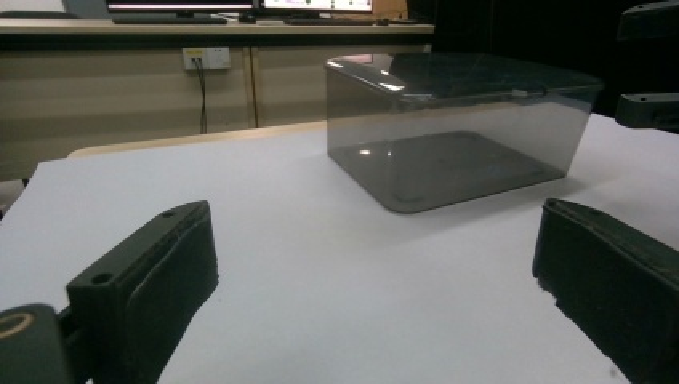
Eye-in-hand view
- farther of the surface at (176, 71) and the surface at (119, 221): the surface at (176, 71)
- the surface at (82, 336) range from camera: 6 cm
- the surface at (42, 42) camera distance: 111 cm
